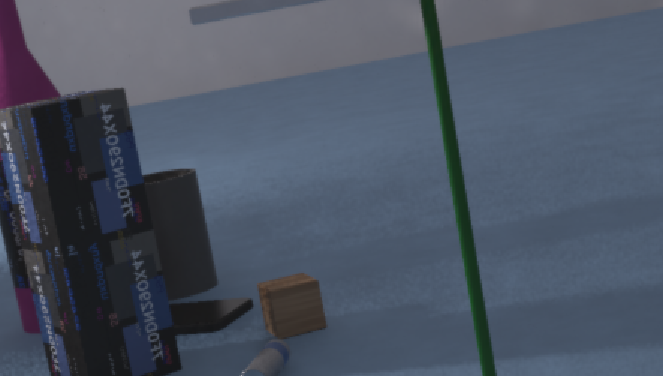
For point (21, 47) and point (71, 309), how much farther from the camera is the first?
Options: 13.4 centimeters | 22.9 centimeters | 39.3 centimeters | 67.3 centimeters
=> 22.9 centimeters
What is the distance between the camera and the box at (89, 240)?
Options: 89.7 centimeters | 45.1 centimeters | 178.8 centimeters
=> 89.7 centimeters
Estimate the real-world distance between point (21, 47) and the box at (89, 240).
Options: 8.7 centimeters | 16.0 centimeters | 29.1 centimeters | 53.2 centimeters
=> 29.1 centimeters
Could you estimate how far point (449, 298) is from the camera?
Options: 52.7 centimeters | 100.4 centimeters
=> 100.4 centimeters
Not the pixel distance, the real one: how far is point (71, 309) from point (112, 213)?
Options: 7.0 centimeters | 4.8 centimeters
=> 7.0 centimeters
camera to point (112, 213) distance pls
Options: 90.7 centimeters | 50.1 centimeters | 27.6 centimeters
=> 90.7 centimeters
In three-dimensional space, how far apart are point (449, 298) and point (148, 330)?
Options: 37.5 centimeters | 22.8 centimeters | 101.5 centimeters | 61.7 centimeters
=> 22.8 centimeters
